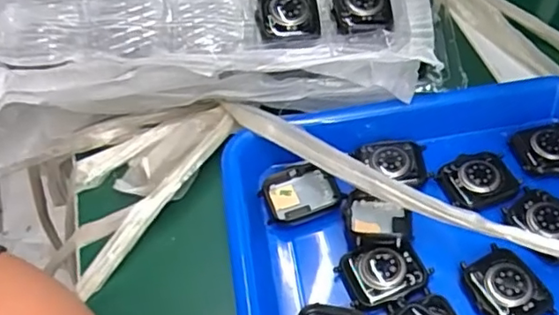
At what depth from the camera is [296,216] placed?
34.5 cm

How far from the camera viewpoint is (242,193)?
1.183ft

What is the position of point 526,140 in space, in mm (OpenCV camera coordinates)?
(160, -11, 359)

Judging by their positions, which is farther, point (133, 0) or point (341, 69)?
point (133, 0)

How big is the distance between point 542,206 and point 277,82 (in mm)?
179

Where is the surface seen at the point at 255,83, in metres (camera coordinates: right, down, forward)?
(-0.014, -0.047, 0.370)

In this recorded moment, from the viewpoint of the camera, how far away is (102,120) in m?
0.389

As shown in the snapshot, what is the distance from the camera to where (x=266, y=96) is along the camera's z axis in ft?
1.241

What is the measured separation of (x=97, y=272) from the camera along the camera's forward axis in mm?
339

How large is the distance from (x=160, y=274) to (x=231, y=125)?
0.104 m

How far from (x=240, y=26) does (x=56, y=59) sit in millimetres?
111

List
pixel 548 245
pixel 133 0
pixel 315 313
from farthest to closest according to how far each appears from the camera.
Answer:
pixel 133 0, pixel 315 313, pixel 548 245

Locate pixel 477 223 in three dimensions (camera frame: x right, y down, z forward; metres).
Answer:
(0.104, 0.035, 0.292)

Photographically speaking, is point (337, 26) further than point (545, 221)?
Yes

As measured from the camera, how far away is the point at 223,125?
1.252ft

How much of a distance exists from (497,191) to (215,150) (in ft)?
0.575

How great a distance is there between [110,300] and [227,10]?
0.625ft

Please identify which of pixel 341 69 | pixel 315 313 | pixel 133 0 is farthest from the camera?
pixel 133 0

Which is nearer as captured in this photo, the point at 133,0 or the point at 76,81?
the point at 76,81

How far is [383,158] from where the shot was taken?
360 mm

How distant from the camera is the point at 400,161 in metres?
0.354

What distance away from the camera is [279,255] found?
1.124 ft

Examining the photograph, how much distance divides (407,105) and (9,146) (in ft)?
0.835
